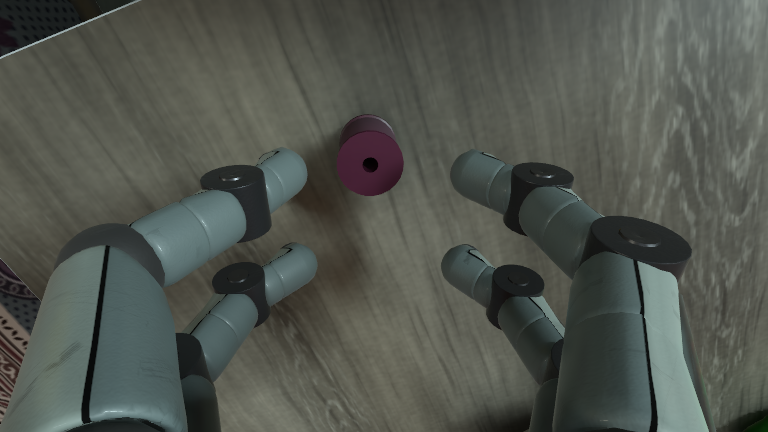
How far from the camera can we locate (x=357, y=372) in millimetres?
233

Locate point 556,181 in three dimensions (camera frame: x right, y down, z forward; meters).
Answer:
(0.045, -0.009, 0.101)

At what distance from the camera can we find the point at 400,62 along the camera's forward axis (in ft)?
0.522

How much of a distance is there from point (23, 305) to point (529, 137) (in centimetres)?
59.3

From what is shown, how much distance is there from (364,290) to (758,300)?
23.4 cm

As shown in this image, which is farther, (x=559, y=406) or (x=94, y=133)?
(x=94, y=133)

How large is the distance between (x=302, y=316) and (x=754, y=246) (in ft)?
0.822

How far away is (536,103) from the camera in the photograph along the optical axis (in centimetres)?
17.0

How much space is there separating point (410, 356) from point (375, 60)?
0.540 ft

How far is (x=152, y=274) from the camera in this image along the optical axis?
3.07 inches

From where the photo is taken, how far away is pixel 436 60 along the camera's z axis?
0.160 metres

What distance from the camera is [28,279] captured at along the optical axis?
190 millimetres

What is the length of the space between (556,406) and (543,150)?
5.79 inches

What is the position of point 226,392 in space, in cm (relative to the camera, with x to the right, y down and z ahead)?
(-9.4, 10.6, 23.2)

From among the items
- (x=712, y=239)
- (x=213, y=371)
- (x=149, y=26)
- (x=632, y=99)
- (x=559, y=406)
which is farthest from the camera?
(x=712, y=239)

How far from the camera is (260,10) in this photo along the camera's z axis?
148mm

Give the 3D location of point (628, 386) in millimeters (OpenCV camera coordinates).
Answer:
(30, 21, 47)

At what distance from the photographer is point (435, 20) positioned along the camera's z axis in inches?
6.04

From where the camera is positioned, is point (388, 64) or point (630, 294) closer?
point (630, 294)

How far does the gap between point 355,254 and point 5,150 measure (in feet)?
0.513

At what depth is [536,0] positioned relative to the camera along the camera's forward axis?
153 millimetres

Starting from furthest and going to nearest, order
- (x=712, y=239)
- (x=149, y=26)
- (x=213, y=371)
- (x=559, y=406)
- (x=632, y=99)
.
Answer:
(x=712, y=239) → (x=632, y=99) → (x=149, y=26) → (x=213, y=371) → (x=559, y=406)

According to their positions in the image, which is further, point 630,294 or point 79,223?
point 79,223
